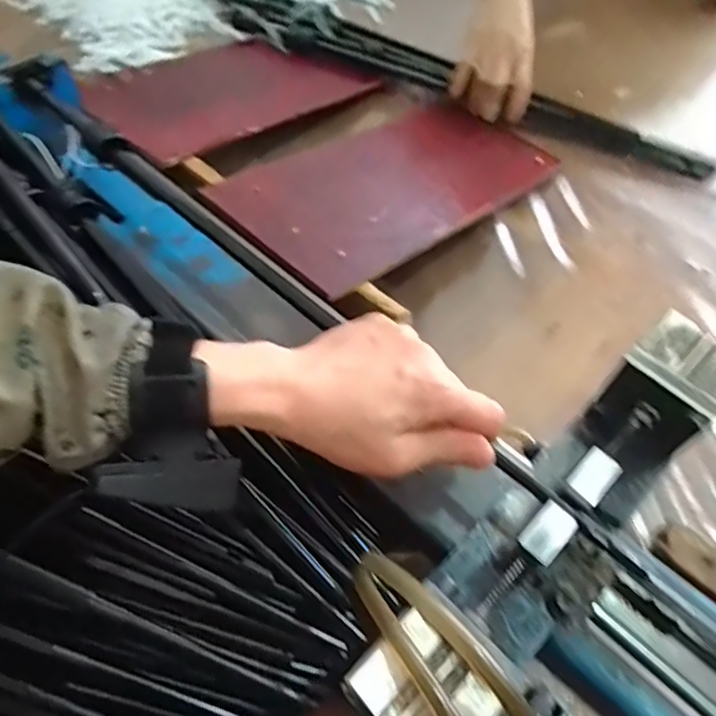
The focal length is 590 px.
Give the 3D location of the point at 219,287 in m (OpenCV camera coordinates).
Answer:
(-0.106, -0.054, 0.446)

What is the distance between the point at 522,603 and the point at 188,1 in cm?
84.5

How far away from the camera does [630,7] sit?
89.4 centimetres

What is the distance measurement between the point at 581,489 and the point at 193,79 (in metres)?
0.604

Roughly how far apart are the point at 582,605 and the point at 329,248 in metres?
0.311

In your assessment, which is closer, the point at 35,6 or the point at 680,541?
the point at 680,541

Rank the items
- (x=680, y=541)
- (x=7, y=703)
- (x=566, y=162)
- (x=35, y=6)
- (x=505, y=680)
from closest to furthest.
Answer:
(x=505, y=680)
(x=7, y=703)
(x=680, y=541)
(x=566, y=162)
(x=35, y=6)

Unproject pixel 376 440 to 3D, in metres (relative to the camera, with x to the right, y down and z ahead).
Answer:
(0.009, 0.040, 0.289)

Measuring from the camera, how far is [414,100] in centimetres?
70.2

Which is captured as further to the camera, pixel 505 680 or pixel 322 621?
pixel 322 621

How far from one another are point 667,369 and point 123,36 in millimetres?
776

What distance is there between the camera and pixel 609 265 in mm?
583

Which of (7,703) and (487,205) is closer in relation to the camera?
(7,703)

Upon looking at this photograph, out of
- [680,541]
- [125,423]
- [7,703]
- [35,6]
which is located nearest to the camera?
[125,423]

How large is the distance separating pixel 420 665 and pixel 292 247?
32.7 centimetres

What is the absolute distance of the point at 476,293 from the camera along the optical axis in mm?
582

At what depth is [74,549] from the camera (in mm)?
338

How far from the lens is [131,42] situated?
0.756 meters

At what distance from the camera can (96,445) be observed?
25.5 cm

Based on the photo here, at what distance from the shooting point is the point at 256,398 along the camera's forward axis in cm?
27.9

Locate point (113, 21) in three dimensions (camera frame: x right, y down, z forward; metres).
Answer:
(-0.326, -0.449, 0.783)

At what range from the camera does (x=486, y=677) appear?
23.6 centimetres

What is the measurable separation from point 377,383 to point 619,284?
0.384 meters
